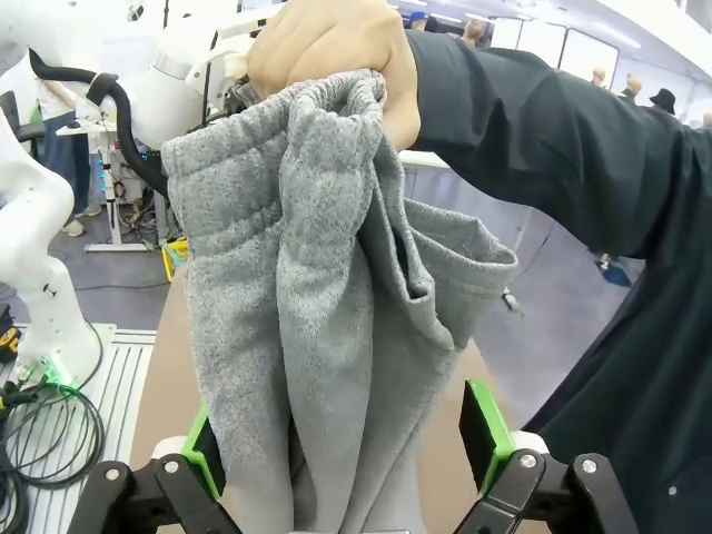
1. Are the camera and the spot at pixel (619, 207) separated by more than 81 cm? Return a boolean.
False
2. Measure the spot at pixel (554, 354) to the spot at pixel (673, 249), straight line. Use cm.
187.7 cm
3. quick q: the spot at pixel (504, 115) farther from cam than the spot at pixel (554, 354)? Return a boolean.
False
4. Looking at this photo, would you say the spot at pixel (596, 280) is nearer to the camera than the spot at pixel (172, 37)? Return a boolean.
False
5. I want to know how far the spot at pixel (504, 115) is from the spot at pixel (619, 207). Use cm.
15.6 cm
